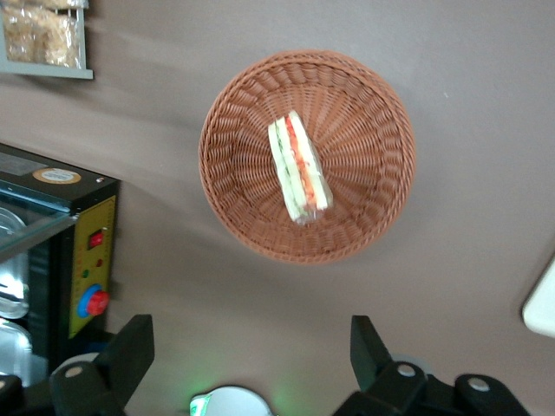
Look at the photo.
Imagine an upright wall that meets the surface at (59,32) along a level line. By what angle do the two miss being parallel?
about 86 deg
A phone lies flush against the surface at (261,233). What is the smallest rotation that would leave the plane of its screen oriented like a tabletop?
about 55 deg
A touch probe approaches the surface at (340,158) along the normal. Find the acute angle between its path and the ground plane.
about 81 deg
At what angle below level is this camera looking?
about 69 deg
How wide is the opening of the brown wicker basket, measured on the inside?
about 27.4 centimeters
